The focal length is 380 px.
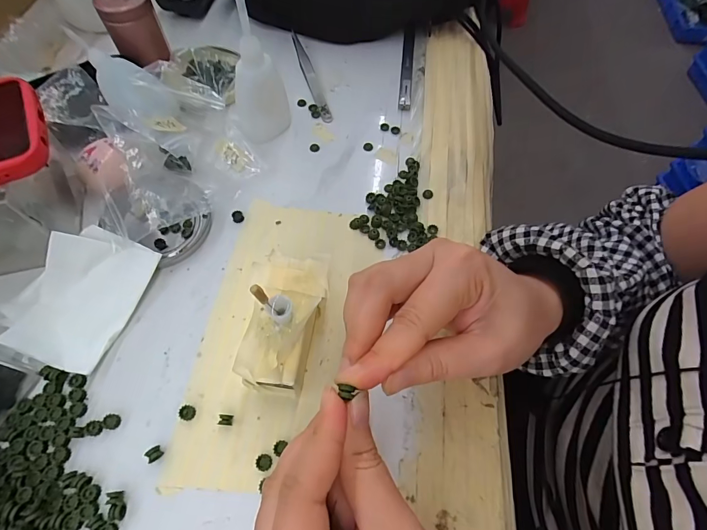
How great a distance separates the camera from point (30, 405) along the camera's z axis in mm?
232

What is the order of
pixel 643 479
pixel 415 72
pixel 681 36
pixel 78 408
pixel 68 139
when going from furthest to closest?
pixel 681 36, pixel 415 72, pixel 68 139, pixel 78 408, pixel 643 479

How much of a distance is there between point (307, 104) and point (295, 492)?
0.322 metres

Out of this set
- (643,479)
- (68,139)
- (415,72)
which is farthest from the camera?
(415,72)

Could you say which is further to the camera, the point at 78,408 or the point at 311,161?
the point at 311,161

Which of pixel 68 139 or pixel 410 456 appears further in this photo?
pixel 68 139

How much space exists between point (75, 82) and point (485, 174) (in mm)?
350

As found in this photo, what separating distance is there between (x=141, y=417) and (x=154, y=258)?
105 mm

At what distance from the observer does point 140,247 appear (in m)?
0.271

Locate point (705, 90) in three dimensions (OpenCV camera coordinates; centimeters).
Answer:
(132.2, -65.6, 144.4)

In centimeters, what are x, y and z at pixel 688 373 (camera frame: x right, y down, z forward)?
(17.2, 5.6, 19.8)

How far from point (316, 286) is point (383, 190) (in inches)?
4.73

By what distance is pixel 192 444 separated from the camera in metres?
0.227

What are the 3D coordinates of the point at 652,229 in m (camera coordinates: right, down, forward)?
(0.239, -0.028, 0.308)

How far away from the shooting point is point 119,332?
25.4 centimetres

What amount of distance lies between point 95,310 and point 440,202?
0.261 meters

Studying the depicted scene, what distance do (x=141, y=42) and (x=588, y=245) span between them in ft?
1.337

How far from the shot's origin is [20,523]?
199 mm

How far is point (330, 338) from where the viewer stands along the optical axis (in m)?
0.260

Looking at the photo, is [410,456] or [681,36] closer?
[410,456]

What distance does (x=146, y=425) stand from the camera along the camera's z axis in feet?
0.762

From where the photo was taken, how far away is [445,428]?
0.235 metres

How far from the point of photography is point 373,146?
34.0 cm
